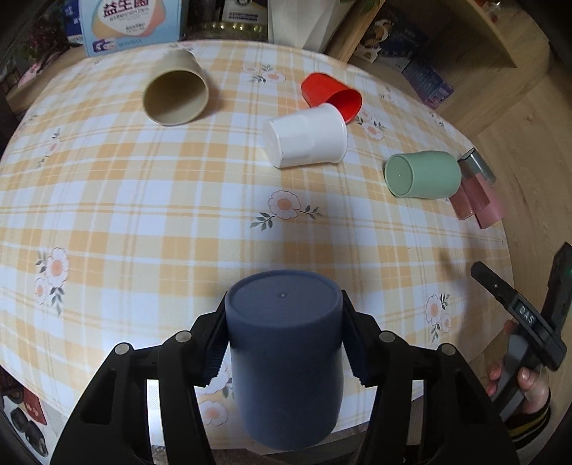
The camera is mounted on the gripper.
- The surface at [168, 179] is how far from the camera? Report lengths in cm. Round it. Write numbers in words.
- eighteen centimetres
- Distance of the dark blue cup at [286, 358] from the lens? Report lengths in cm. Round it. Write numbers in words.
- eight centimetres
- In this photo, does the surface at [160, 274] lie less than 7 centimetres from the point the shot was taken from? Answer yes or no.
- no
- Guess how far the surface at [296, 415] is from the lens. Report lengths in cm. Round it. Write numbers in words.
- eight centimetres
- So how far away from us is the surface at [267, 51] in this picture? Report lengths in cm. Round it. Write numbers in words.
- thirty centimetres
